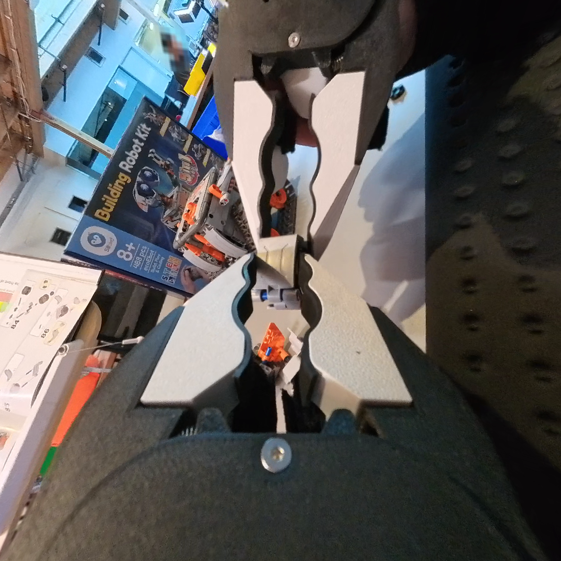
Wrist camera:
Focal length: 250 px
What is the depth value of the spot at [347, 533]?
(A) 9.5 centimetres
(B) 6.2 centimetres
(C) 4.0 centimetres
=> (C) 4.0 centimetres
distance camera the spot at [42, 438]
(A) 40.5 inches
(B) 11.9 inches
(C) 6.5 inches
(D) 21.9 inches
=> (B) 11.9 inches
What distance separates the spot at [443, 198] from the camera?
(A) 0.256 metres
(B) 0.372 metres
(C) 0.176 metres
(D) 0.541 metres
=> (C) 0.176 metres
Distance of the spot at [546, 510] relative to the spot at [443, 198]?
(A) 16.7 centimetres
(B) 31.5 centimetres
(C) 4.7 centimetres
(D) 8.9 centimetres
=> (A) 16.7 centimetres
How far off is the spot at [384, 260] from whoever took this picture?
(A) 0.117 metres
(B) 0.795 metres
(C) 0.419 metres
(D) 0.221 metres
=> (D) 0.221 metres
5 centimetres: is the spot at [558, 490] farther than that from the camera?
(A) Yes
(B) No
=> (A) Yes
